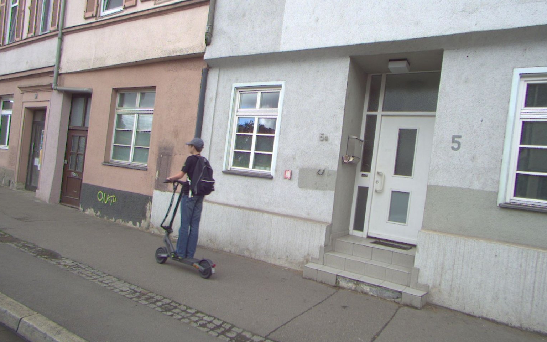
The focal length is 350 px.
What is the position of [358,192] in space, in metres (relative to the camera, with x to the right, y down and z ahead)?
(1.55, 0.37, 6.34)

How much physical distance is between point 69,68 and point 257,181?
6.85 meters

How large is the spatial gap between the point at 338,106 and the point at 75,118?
25.9ft

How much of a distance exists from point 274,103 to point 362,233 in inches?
113

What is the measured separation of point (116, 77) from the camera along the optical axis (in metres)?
8.77

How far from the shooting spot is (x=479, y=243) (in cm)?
434

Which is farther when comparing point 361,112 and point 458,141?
point 361,112

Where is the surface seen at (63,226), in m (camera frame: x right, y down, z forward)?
(-4.37, 1.11, 7.32)

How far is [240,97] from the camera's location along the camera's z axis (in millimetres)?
6934

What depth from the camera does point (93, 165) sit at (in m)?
8.98

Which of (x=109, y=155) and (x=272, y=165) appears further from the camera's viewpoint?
(x=109, y=155)

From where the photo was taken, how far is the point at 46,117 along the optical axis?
10327 millimetres

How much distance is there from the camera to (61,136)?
9.92 metres

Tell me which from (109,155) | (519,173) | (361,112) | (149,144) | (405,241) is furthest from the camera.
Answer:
(109,155)

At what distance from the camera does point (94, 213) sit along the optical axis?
8.82 m

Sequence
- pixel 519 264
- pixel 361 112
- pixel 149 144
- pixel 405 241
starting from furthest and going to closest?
pixel 149 144 → pixel 361 112 → pixel 405 241 → pixel 519 264

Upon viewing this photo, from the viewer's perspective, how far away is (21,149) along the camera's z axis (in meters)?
11.2

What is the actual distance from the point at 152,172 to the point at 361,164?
454 centimetres

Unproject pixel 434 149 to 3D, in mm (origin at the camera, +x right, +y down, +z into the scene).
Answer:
(2285, -292, 4988)

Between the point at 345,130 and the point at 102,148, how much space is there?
625cm

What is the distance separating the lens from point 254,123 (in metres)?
6.70

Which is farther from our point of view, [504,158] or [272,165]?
[272,165]

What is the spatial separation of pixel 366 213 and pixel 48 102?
943 centimetres
